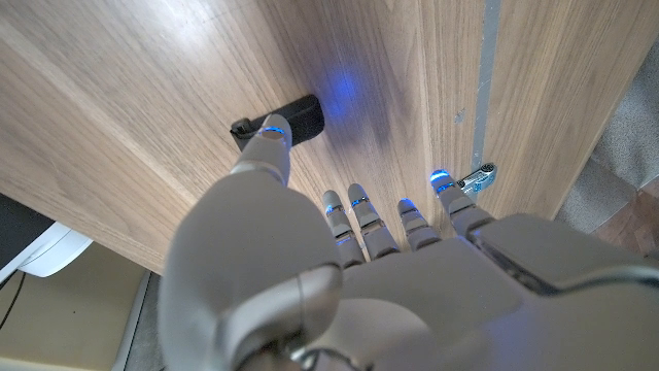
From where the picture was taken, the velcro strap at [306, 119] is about 0.204 metres away.
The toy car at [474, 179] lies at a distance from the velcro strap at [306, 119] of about 0.299 metres.
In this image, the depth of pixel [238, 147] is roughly 0.222 metres.
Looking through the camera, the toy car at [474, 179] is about 0.363 metres away.
